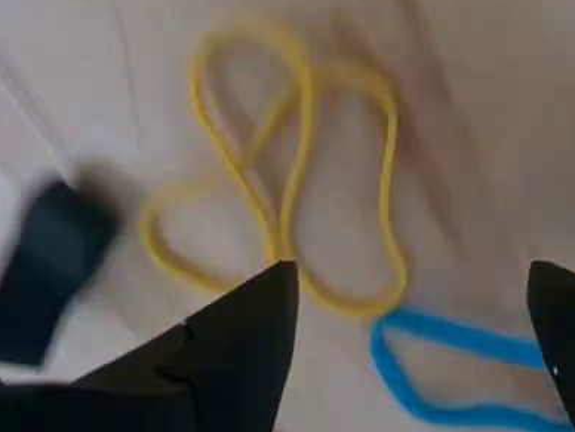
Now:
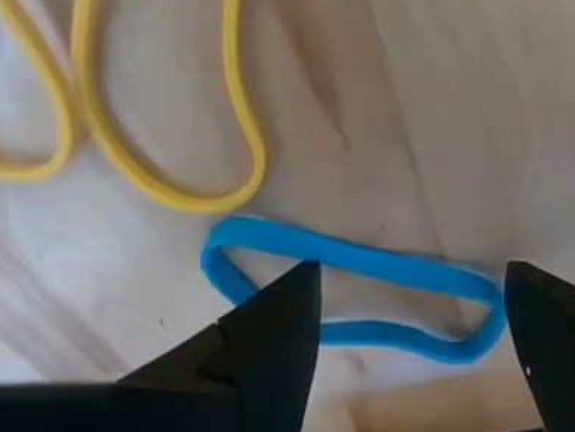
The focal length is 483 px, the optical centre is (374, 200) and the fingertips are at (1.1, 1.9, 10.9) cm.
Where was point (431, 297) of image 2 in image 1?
[539, 376]
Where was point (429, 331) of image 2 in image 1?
[540, 415]
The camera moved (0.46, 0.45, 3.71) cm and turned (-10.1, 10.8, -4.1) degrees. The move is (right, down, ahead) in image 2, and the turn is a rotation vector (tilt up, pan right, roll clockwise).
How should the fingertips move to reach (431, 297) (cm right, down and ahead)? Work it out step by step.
Same point in image 1: (539, 376)
Lens distortion: small, but the parallax is too slight for a reliable depth
Depth by eye ≈ 11.7 cm
Right of the camera = (x - centre x) · depth / focal length = (431 - 374) · 11.7 / 483 = 1.4 cm
Down from the camera = (y - centre y) · depth / focal length = (297 - 200) · 11.7 / 483 = 2.3 cm
Offset = (right, down, depth) - fingertips = (1.4, 2.3, 11.7) - (1.1, 1.9, 10.9) = (0.3, 0.4, 0.8) cm
Between the fingers? maybe
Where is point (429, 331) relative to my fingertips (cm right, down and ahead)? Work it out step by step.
Same point in image 1: (540, 415)
Lens distortion: small, but the parallax is too slight for a reliable depth
Depth by eye ≈ 12.4 cm
Right of the camera = (x - centre x) · depth / focal length = (429 - 374) · 12.4 / 483 = 1.4 cm
Down from the camera = (y - centre y) · depth / focal length = (331 - 200) · 12.4 / 483 = 3.4 cm
Offset = (right, down, depth) - fingertips = (1.4, 3.4, 12.4) - (1.1, 1.9, 10.9) = (0.3, 1.5, 1.5) cm
Between the fingers? no
